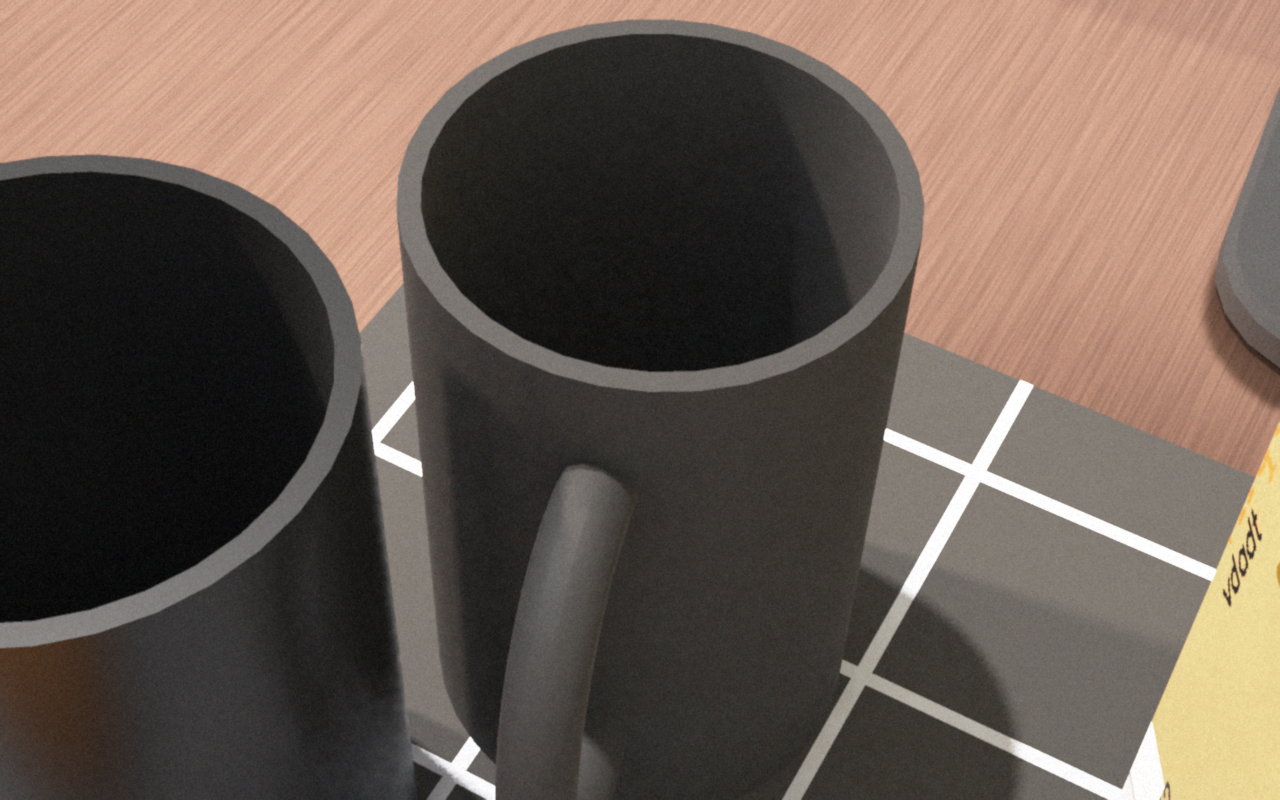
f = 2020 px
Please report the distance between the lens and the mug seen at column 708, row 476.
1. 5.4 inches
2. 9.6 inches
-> 2.
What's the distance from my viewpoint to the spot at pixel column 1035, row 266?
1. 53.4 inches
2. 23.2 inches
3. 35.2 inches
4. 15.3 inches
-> 4.
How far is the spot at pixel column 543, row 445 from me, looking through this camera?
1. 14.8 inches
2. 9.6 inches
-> 2.
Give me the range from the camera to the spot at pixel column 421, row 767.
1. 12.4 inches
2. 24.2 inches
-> 1.
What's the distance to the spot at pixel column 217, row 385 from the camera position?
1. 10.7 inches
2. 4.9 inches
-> 1.
